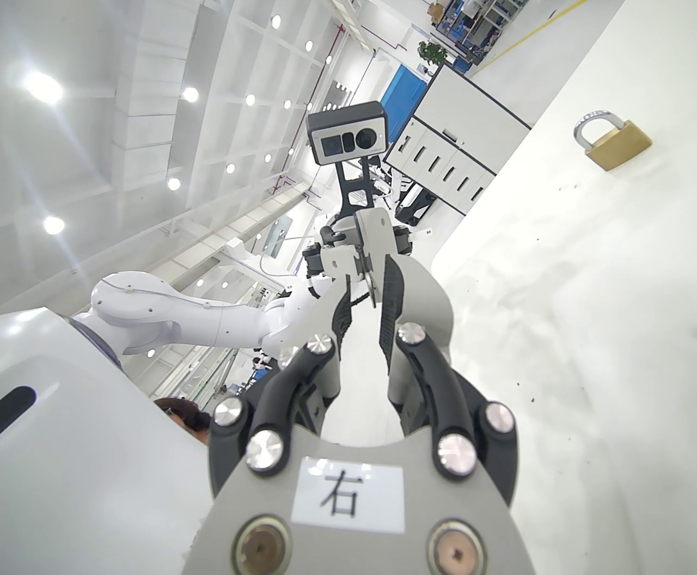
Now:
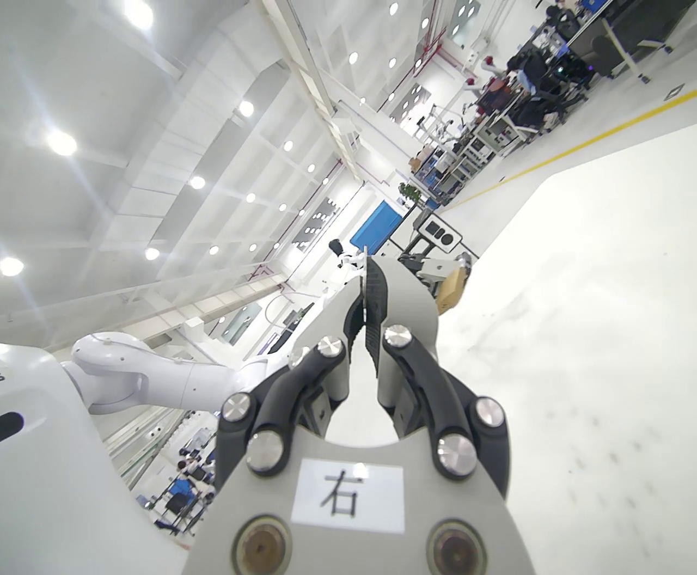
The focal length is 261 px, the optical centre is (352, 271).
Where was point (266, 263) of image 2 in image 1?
[285, 173]
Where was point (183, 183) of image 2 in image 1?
[177, 99]
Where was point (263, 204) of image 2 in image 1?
[265, 105]
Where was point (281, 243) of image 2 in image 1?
[296, 148]
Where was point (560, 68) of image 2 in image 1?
out of view
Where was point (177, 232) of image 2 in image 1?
[189, 157]
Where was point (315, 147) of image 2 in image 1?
[308, 15]
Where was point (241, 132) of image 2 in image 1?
[219, 17]
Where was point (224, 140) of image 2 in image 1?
[204, 32]
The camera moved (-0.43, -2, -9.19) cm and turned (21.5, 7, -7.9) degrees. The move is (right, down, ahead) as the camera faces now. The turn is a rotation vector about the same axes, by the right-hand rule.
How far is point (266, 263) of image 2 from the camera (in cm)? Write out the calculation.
In image 1: (285, 173)
Lens distortion: small
Without the rotation = (285, 173) rotated by (-21.5, -7, 7.9) degrees = (263, 263)
Shift in x = 263 − 266 = -3 px, too small to triangulate
Depth ≈ 663.7 cm
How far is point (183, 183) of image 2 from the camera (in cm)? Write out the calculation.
In image 1: (177, 99)
Lens distortion: too large to triangulate
Depth ≈ 351.1 cm
